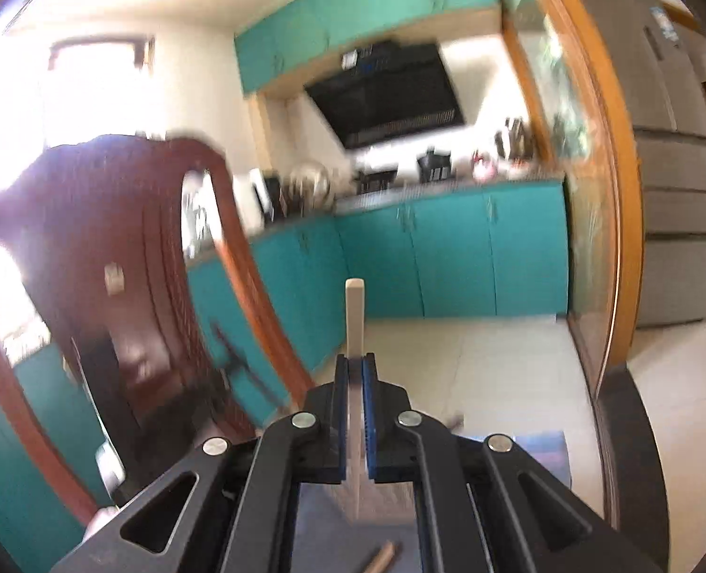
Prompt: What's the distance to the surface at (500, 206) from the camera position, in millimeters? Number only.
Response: 1238

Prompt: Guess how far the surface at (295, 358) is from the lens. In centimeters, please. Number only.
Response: 42.0

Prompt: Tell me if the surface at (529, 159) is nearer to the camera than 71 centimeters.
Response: No

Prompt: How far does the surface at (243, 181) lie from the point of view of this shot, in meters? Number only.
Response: 1.154

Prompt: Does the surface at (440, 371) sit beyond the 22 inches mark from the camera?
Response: Yes

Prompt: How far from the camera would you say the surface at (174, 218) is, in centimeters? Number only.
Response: 31.4

